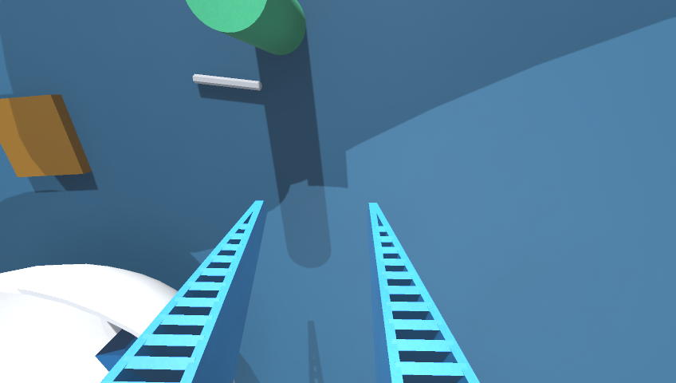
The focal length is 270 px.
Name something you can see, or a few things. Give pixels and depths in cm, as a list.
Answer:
- tile (41, 137): 16.4 cm
- bowl (65, 330): 21.3 cm
- cylinder (255, 21): 8.6 cm

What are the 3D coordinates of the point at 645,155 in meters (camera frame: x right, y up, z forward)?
(0.168, 0.019, 0.147)

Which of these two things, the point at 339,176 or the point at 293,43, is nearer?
the point at 293,43

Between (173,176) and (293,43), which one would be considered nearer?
(293,43)

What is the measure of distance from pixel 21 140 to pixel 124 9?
107mm

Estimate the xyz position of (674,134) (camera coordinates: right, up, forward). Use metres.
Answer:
(0.177, 0.030, 0.142)

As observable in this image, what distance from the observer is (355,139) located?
155 millimetres

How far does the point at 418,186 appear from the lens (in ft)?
0.533

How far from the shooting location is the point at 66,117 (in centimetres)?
16.2

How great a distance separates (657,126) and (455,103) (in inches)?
4.15

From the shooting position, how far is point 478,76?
13.9cm

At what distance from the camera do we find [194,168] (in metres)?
0.170

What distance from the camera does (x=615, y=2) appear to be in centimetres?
12.4

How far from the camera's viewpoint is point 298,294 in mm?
198

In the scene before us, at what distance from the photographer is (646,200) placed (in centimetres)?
15.5

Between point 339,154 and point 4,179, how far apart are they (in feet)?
0.755

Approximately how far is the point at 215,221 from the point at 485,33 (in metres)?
0.191

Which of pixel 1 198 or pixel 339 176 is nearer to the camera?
pixel 339 176
